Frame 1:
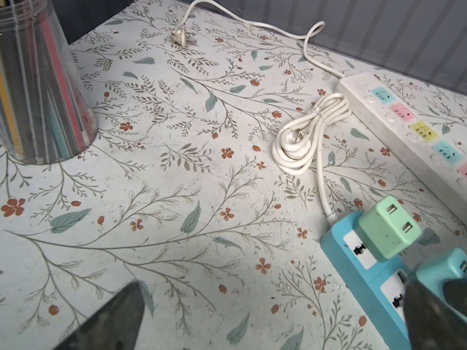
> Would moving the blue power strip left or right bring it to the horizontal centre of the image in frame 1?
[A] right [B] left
[B]
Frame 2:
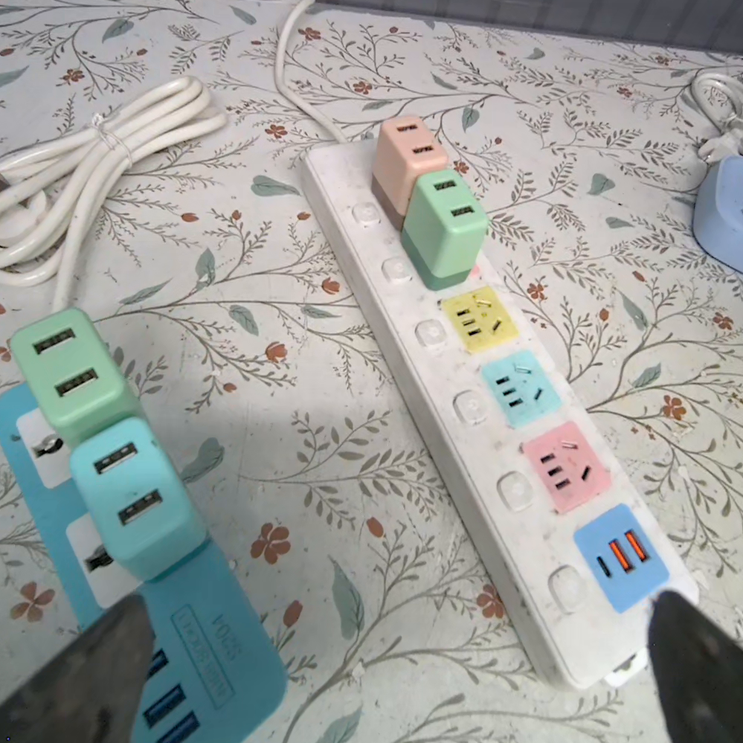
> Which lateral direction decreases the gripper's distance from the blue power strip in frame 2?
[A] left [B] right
[A]
